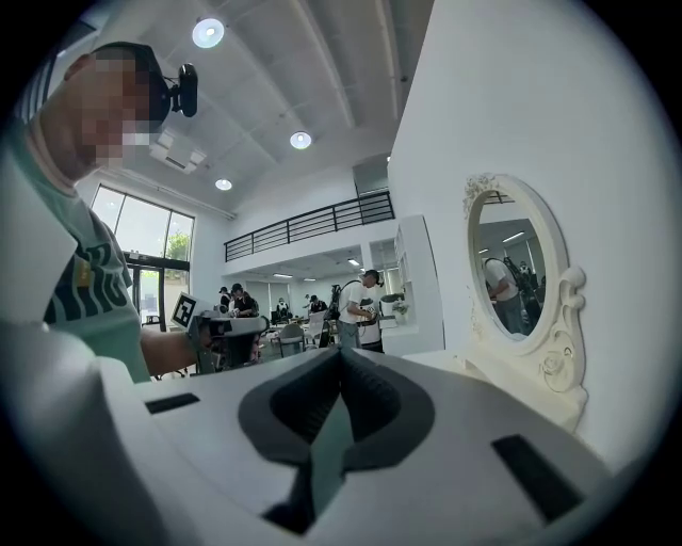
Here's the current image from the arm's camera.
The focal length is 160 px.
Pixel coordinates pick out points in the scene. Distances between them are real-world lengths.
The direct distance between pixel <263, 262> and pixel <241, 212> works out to 8 feet.
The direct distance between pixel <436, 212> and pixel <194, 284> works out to 20 feet.
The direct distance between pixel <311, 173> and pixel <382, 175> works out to 7 feet.
